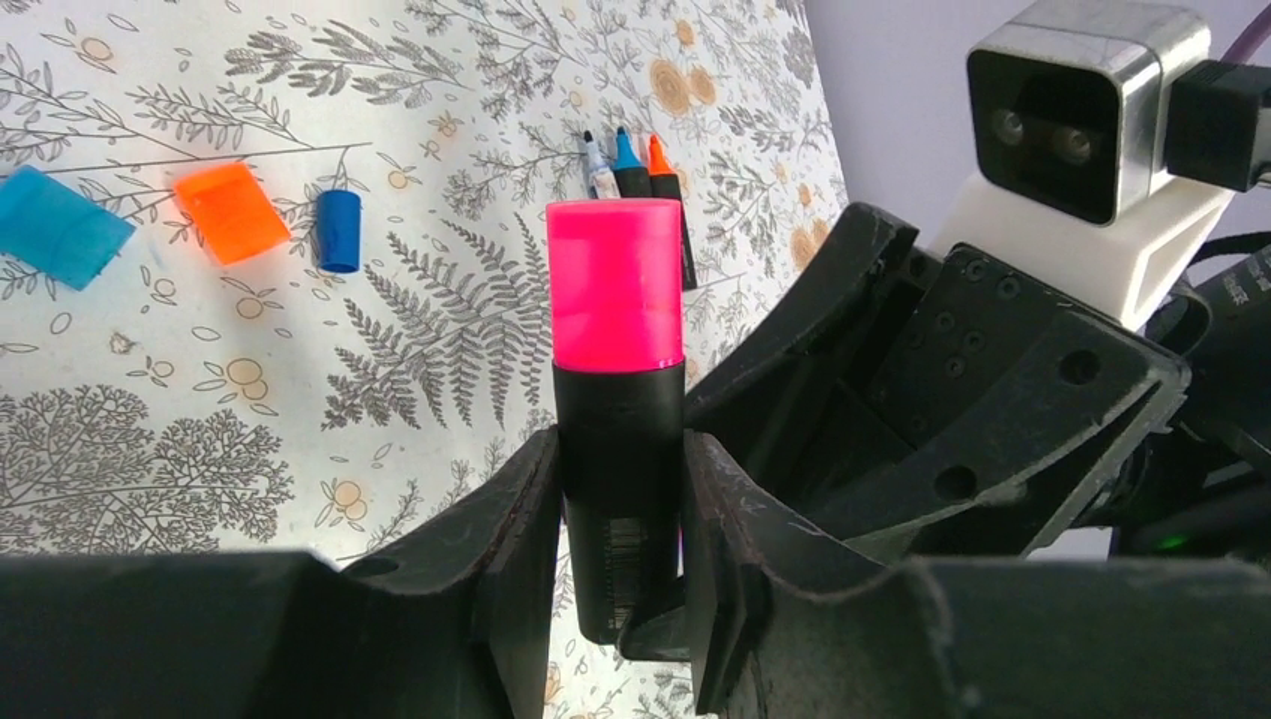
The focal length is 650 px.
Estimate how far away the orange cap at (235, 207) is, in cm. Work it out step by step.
Real span ~ 2.6 cm
Opposite edges: (199, 231), (262, 190)
Span in pixels = sqrt((262 - 199)**2 + (231 - 190)**2) = 75 px
Depth = focal length * real span / span in pixels = 650 * 2.6 / 75 = 22.5 cm
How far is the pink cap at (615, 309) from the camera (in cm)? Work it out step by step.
Real span ~ 3.2 cm
Opposite edges: (614, 199), (616, 372)
Span in pixels = sqrt((616 - 614)**2 + (372 - 199)**2) = 173 px
Depth = focal length * real span / span in pixels = 650 * 3.2 / 173 = 12.0 cm
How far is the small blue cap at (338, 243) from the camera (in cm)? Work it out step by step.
Real span ~ 3.3 cm
Opposite edges: (338, 190), (338, 273)
Span in pixels = 273 - 190 = 83 px
Depth = focal length * real span / span in pixels = 650 * 3.3 / 83 = 25.8 cm
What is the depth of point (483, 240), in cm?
31.7
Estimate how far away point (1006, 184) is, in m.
0.165
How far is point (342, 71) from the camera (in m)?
0.278
